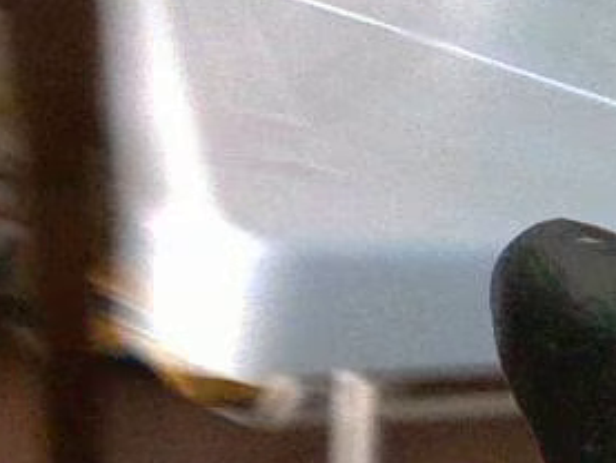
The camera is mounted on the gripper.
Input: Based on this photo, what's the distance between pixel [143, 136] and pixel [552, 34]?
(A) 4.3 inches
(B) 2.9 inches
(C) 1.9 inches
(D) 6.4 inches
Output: (D) 6.4 inches
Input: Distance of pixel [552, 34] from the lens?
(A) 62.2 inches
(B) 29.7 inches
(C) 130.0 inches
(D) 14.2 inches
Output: (D) 14.2 inches
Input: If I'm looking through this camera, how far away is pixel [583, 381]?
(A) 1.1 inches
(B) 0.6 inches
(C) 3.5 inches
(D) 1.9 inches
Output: (C) 3.5 inches
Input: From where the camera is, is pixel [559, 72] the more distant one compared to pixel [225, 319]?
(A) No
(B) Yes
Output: (B) Yes
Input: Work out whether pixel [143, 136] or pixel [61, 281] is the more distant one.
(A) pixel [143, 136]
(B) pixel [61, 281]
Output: (B) pixel [61, 281]
